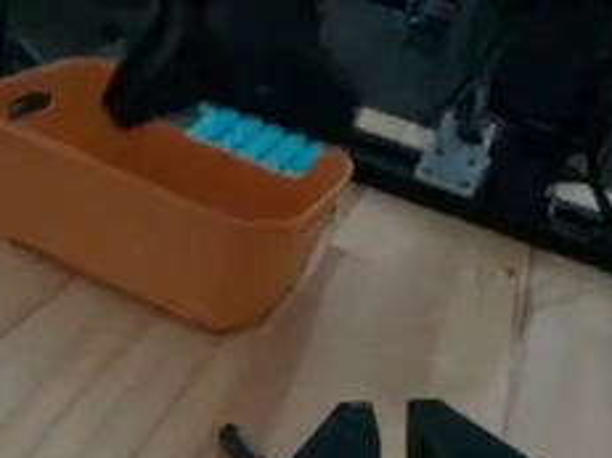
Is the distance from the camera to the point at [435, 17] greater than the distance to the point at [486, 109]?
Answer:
yes
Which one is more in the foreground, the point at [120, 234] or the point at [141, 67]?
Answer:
the point at [141, 67]
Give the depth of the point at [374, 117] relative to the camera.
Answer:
816mm
